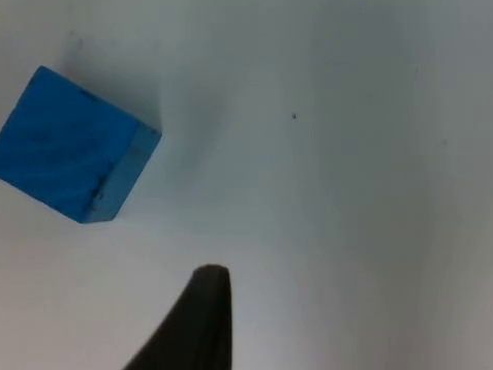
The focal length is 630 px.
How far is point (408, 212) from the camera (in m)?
0.302
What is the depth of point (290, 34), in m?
0.314
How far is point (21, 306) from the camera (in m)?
0.303
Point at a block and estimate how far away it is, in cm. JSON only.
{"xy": [68, 148], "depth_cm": 26.1}
